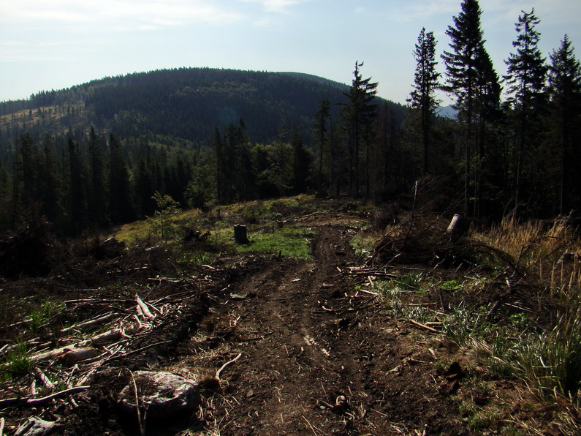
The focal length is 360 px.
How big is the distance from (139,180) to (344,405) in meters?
76.4

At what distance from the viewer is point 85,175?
6206 centimetres

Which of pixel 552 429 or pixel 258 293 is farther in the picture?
pixel 258 293

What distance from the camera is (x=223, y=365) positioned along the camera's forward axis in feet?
14.6

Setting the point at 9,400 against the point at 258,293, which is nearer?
the point at 9,400

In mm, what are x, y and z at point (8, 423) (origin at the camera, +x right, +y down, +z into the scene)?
(-2288, 1668, 2891)

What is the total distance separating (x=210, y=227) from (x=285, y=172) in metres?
37.8

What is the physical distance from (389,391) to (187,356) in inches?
99.4

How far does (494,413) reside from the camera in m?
3.04

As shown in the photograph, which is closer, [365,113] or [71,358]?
[71,358]

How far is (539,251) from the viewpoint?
256 inches

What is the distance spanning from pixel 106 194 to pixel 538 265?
71.7 metres

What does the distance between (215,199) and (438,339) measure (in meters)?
64.4

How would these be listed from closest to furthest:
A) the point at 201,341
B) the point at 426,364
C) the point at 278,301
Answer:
the point at 426,364, the point at 201,341, the point at 278,301

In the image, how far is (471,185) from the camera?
104ft

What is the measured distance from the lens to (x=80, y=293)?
663 cm

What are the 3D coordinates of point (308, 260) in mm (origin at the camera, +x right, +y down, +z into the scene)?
(558, 1380, 11730)

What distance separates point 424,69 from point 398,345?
31.1m

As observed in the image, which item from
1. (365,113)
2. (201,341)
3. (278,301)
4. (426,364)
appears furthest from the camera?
(365,113)

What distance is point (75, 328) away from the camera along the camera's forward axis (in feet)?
16.8

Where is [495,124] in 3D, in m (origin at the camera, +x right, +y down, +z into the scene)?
(17.11, -7.78, 30.68)

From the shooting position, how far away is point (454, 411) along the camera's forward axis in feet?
10.8

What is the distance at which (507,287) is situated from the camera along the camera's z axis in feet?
16.6
